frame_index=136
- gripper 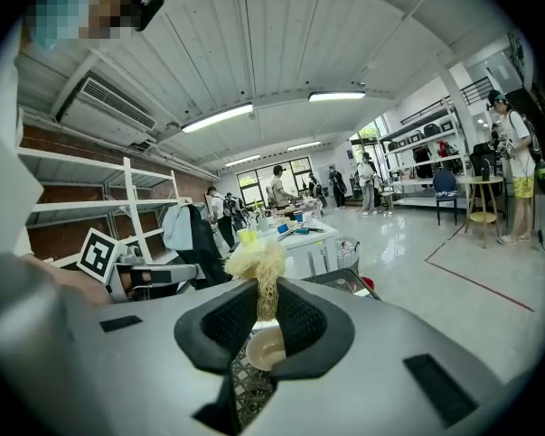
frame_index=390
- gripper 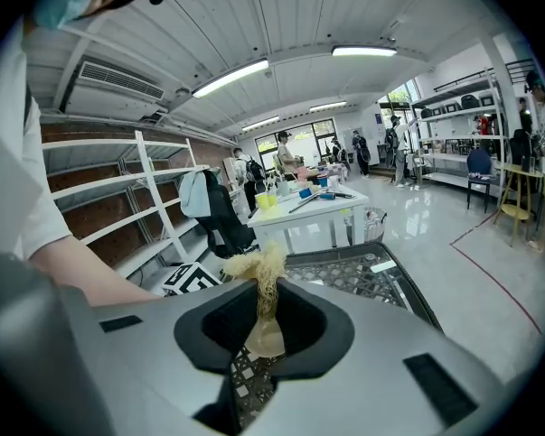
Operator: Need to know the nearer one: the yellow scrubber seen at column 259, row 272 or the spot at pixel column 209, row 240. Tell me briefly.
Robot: It looks like the yellow scrubber seen at column 259, row 272 is nearer.
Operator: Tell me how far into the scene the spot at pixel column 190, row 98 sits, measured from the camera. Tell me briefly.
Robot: Roughly 1.6 m.
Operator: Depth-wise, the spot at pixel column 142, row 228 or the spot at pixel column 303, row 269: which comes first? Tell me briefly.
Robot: The spot at pixel column 303, row 269, I think.
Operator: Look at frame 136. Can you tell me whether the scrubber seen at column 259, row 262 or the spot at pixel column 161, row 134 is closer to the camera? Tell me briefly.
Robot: The closer one is the scrubber seen at column 259, row 262.
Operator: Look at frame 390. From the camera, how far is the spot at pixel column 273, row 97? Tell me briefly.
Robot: 2.8 m, roughly.
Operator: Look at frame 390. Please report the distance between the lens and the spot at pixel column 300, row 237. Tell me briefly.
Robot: 1.9 m.
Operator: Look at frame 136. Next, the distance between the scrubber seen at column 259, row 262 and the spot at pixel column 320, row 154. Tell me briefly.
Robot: ~5.4 m
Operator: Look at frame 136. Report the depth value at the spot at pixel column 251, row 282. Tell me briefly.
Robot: I'd estimate 0.1 m.
